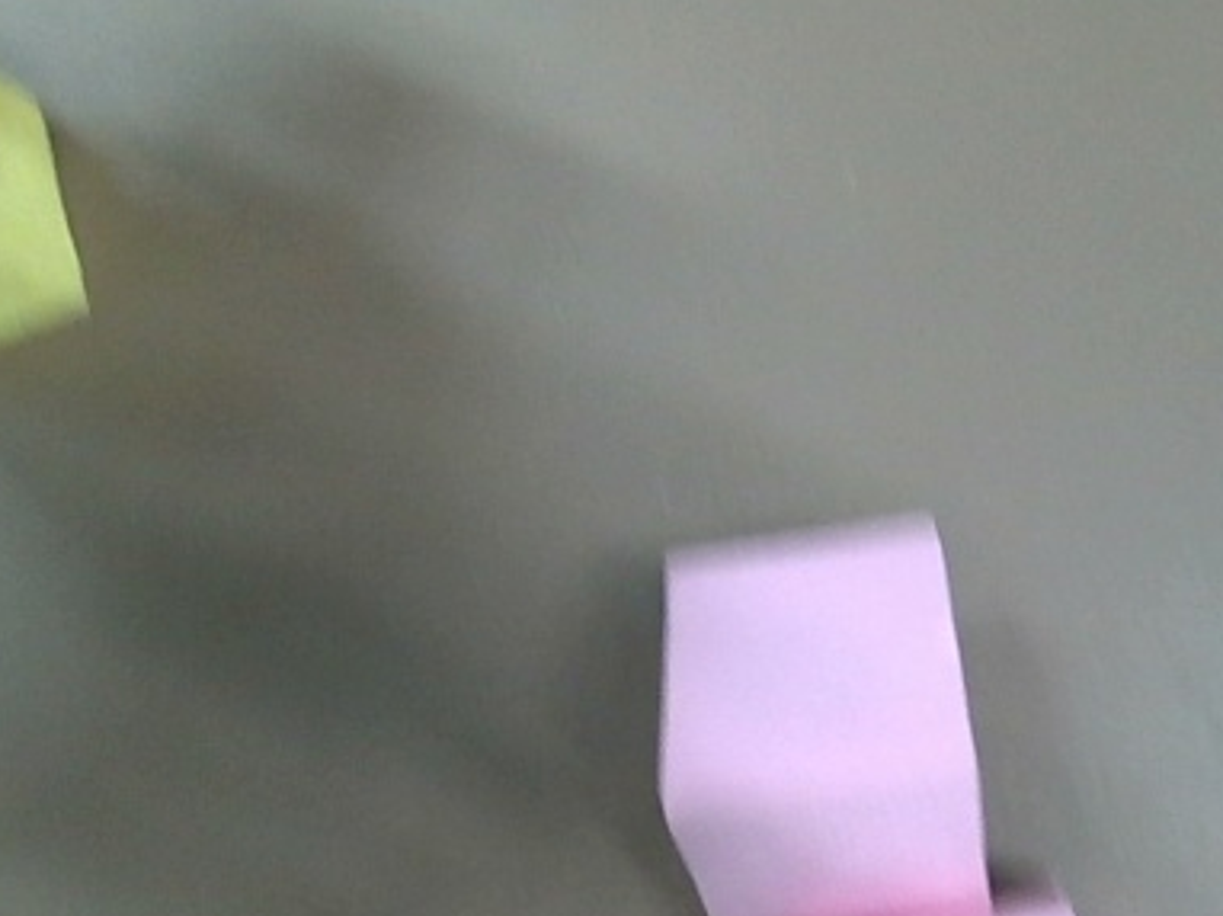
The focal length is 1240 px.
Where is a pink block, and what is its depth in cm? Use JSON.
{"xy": [821, 795], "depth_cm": 23.7}
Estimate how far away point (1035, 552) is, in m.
0.303
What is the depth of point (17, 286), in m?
0.333
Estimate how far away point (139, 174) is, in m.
0.349
